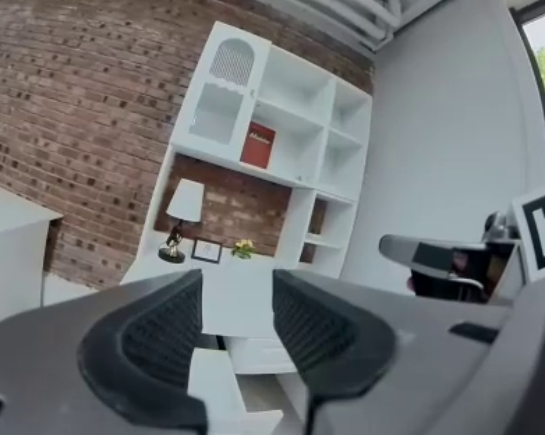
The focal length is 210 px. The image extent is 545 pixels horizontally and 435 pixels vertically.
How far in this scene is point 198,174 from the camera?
1.116 m

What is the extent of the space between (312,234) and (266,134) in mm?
635

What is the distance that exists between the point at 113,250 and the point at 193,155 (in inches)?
28.08

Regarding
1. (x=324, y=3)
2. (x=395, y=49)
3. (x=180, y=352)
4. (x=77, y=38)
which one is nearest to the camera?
(x=180, y=352)

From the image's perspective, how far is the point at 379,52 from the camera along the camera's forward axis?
1492 mm

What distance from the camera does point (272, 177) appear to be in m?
1.057

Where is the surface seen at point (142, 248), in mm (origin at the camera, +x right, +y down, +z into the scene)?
(-532, 153, 799)

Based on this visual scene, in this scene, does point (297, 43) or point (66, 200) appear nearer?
point (66, 200)

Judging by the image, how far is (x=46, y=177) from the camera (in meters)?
0.784

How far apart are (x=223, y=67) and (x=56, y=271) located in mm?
1493

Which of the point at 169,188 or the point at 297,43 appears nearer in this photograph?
the point at 169,188

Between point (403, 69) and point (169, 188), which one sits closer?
point (169, 188)

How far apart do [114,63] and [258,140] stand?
3.288ft

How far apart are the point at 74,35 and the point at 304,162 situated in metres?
1.695

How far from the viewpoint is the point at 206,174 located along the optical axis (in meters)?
1.135

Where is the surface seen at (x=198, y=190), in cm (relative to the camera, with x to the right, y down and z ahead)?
(-33.7, -11.8, 92.6)

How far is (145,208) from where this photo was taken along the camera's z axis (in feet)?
3.420

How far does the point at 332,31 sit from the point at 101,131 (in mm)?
1907

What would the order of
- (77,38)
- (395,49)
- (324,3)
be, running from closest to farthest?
1. (77,38)
2. (324,3)
3. (395,49)

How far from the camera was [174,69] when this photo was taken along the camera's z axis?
0.955 metres

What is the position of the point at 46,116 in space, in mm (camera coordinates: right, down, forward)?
(-1299, -510, 708)

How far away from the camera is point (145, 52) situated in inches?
34.00

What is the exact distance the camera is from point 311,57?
1.294 metres
